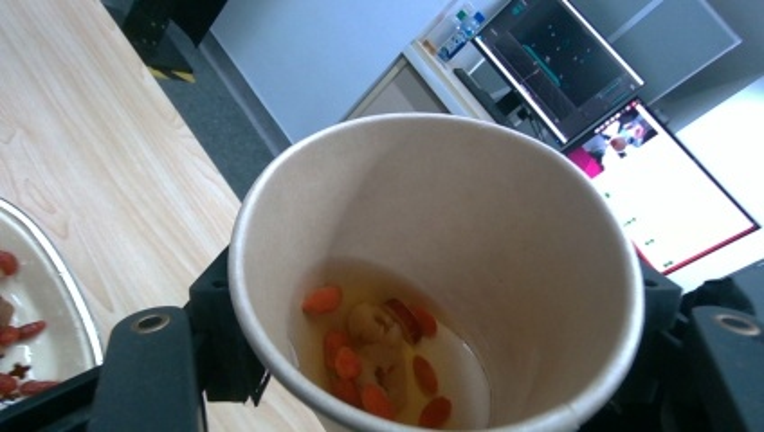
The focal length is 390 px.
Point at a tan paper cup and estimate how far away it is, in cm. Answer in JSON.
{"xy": [426, 200], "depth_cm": 11.3}
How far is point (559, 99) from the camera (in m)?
1.556
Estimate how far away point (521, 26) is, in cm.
158.0
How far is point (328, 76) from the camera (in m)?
1.527
